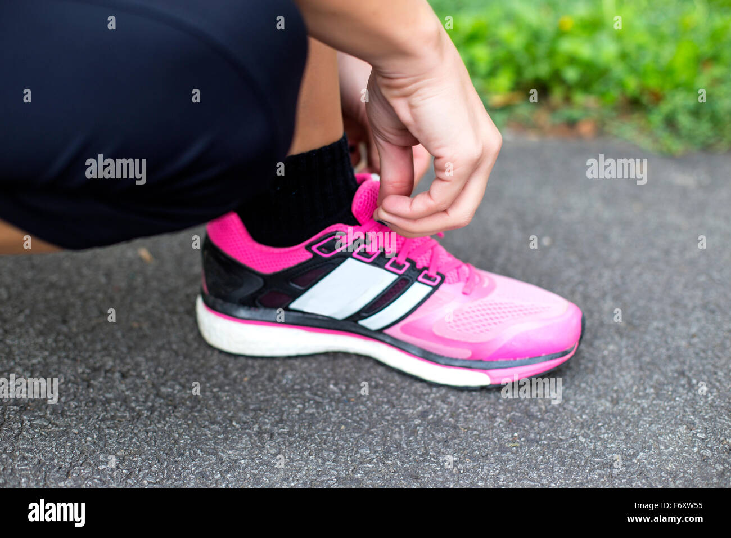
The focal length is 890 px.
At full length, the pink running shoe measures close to 26.0 cm.
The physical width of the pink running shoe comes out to 11.8 cm.
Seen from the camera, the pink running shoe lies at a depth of 61.2 cm.
